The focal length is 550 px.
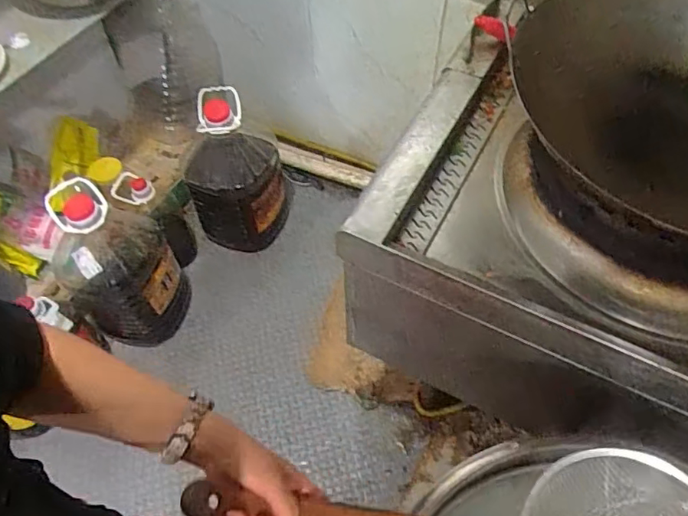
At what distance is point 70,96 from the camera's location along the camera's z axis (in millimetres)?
1738

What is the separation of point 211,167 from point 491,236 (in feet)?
2.829

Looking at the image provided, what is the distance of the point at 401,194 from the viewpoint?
0.876m

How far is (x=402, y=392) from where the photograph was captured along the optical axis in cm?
150.2

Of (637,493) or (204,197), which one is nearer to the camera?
(637,493)

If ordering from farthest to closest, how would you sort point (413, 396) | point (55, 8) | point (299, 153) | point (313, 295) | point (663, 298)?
point (299, 153) > point (313, 295) > point (413, 396) > point (55, 8) > point (663, 298)

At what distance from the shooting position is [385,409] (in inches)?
59.37

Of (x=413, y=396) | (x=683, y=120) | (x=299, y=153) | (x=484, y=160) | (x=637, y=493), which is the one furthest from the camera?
(x=299, y=153)

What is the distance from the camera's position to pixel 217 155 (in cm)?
145.6

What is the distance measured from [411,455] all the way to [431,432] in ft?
0.285

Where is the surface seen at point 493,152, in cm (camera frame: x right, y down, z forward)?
(27.3, -19.3, 100.4)

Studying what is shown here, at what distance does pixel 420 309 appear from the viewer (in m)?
0.898

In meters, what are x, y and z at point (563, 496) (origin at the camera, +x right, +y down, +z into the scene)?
(0.261, 0.283, 0.650)

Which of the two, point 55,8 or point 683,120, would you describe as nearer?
point 683,120

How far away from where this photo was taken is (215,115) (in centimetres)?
149.0

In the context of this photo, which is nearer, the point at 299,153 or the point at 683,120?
the point at 683,120

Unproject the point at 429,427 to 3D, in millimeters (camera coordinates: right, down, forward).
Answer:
(238, 472, 1522)

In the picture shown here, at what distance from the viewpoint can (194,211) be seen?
168.7 centimetres

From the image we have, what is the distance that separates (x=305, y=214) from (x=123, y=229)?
25.86 inches

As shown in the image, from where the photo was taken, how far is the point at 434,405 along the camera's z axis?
56.60 inches

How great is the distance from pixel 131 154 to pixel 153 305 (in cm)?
60.5

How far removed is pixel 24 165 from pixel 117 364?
134.5 centimetres

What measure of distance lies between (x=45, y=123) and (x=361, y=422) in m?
1.220
